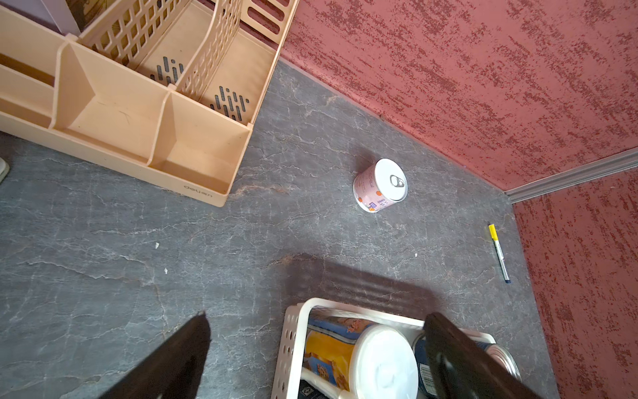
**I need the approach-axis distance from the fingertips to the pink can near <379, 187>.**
Approximately 10.8 inches.

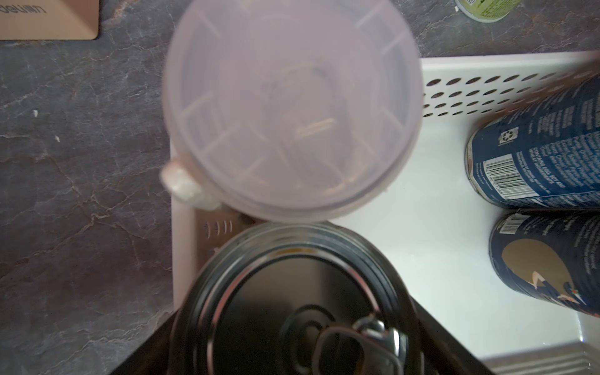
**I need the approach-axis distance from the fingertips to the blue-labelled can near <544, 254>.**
Approximately 2.3 inches.

